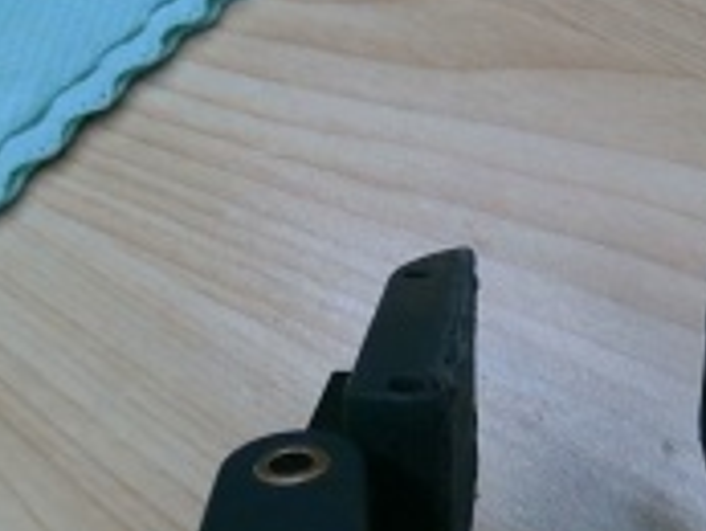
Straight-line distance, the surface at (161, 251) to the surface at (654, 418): 8.7cm.
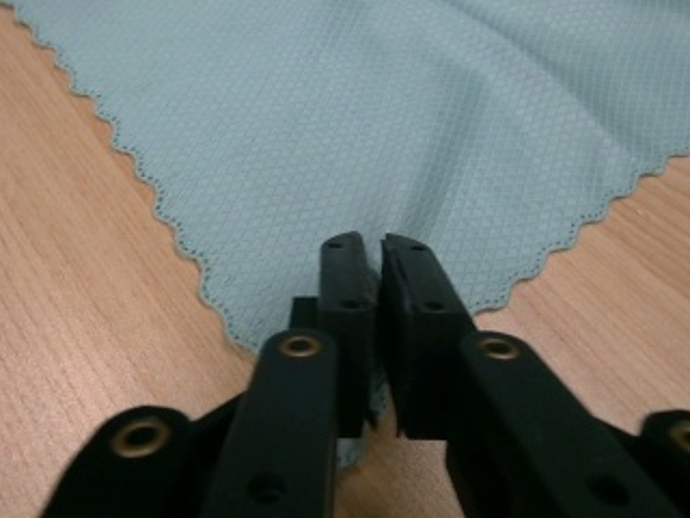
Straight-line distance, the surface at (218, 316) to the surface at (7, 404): 4.8cm.
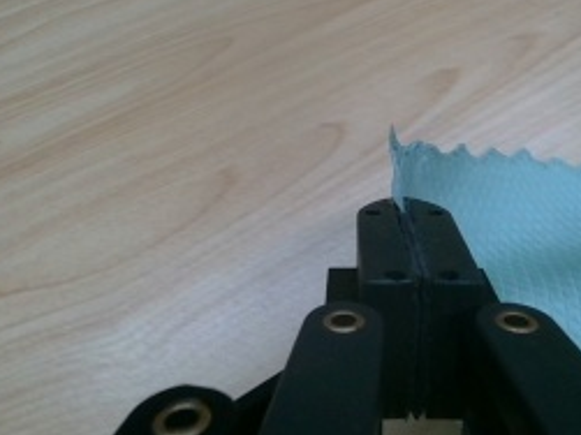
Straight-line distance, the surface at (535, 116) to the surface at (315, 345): 14.3cm.
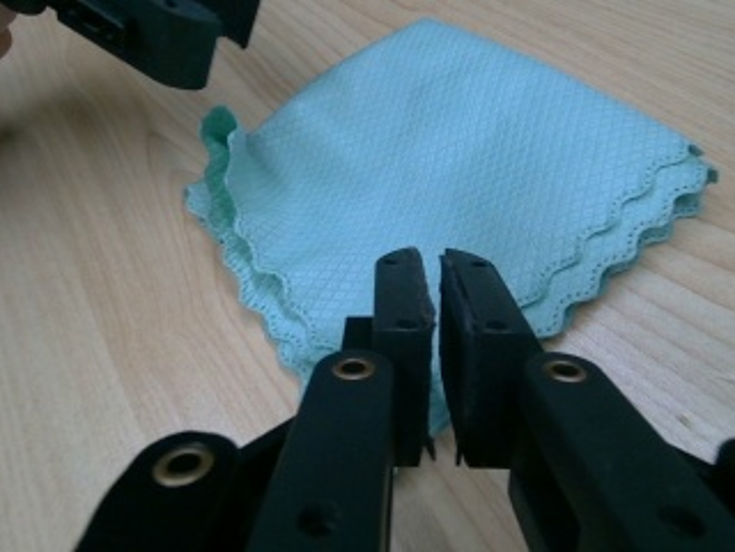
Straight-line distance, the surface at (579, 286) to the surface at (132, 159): 17.6cm.
